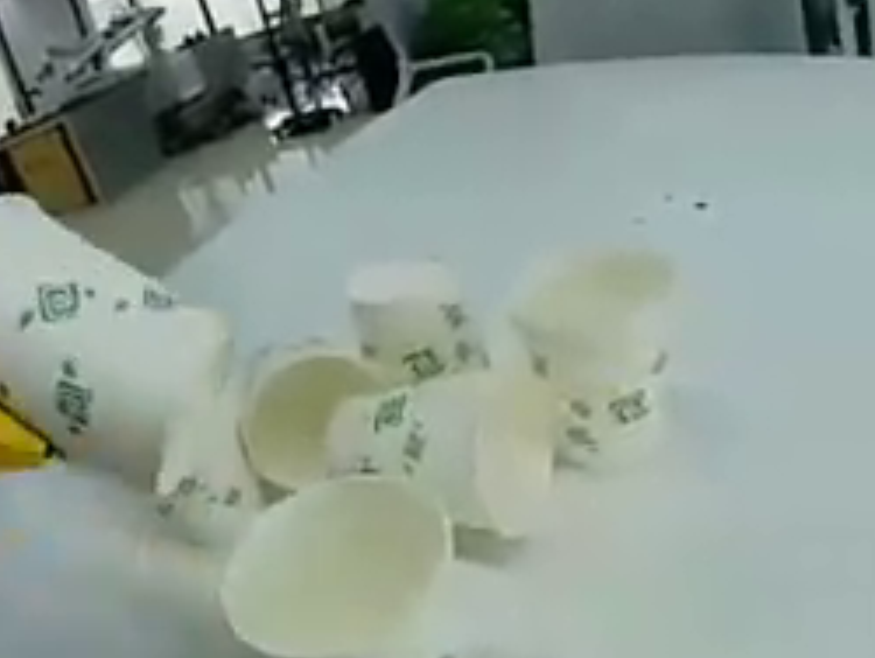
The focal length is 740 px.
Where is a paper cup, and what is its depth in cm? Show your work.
Pixel: (337, 572)
Opposite edges: (230, 625), (429, 612)
Apparent span = √((429 - 230)² + (625 - 612)²) = 199 px
Actual span ≈ 5.9 cm
Depth = focal length × actual span / apparent span = 740 × 5.9 / 199 = 21.9 cm
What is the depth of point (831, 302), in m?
0.391
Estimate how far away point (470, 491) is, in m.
0.287
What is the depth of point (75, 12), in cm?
512.7
